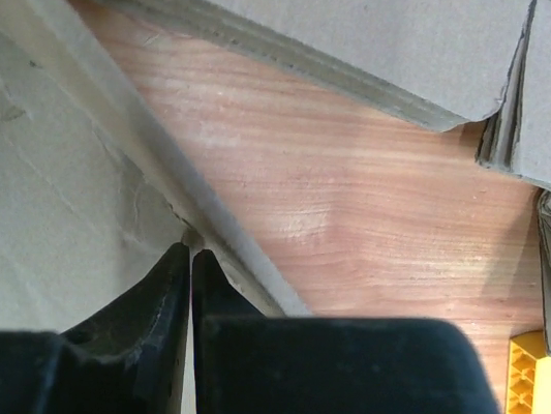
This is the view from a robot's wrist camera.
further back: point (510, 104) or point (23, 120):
Point (510, 104)
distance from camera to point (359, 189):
17 cm
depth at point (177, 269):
12 cm
